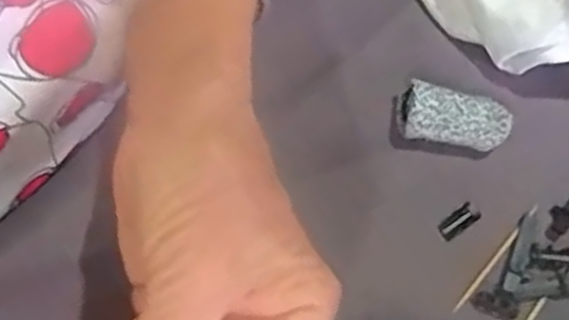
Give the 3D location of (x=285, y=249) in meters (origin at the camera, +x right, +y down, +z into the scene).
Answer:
(0.000, 0.027, 0.230)

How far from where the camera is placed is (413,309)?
30.3cm

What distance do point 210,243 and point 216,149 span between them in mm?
29

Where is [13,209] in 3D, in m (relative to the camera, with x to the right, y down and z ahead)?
(-0.113, 0.021, 0.307)

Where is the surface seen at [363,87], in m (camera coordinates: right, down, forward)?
(0.036, -0.033, 0.342)

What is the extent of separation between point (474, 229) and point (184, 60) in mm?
148

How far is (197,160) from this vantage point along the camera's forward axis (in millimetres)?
220

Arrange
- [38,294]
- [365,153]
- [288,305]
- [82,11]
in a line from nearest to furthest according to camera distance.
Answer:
[288,305] → [82,11] → [38,294] → [365,153]

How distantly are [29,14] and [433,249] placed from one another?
0.606ft

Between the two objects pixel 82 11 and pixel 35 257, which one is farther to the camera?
pixel 35 257

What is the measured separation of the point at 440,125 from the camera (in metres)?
0.32

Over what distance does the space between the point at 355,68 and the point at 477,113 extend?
0.190 feet

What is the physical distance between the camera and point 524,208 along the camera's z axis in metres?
0.33

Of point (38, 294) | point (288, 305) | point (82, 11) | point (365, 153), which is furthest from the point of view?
point (365, 153)

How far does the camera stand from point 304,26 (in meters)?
0.35

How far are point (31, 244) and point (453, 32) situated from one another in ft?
0.69

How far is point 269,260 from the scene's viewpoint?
0.23 m

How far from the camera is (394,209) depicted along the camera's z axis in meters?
0.32

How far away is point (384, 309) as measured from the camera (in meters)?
0.30

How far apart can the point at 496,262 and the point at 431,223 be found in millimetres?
31

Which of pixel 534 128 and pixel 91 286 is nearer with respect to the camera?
pixel 91 286

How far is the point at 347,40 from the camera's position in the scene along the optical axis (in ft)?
1.15

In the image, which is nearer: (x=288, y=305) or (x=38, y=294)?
(x=288, y=305)
